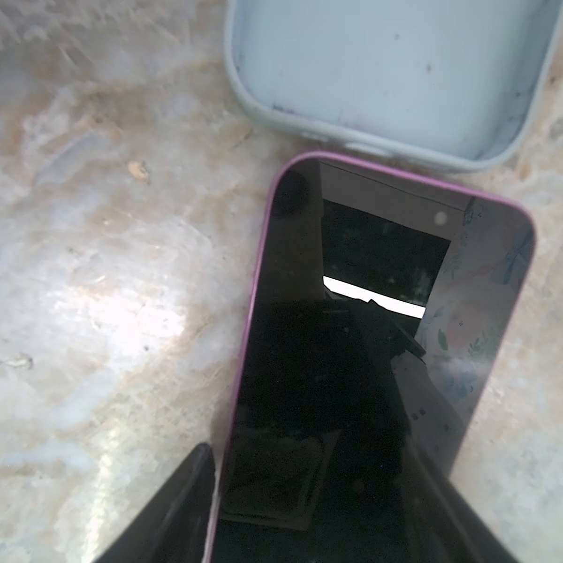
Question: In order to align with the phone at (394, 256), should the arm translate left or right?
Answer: right

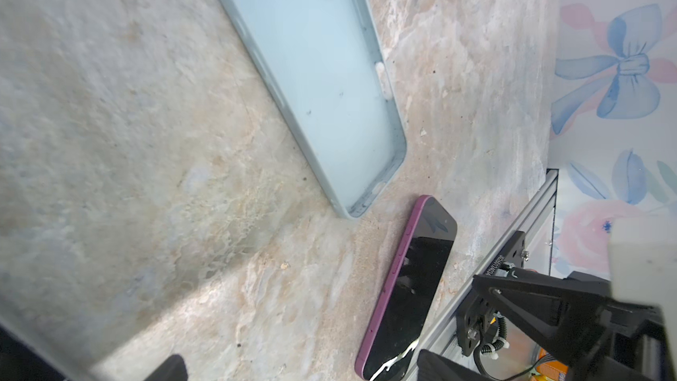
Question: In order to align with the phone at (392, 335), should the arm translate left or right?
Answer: right

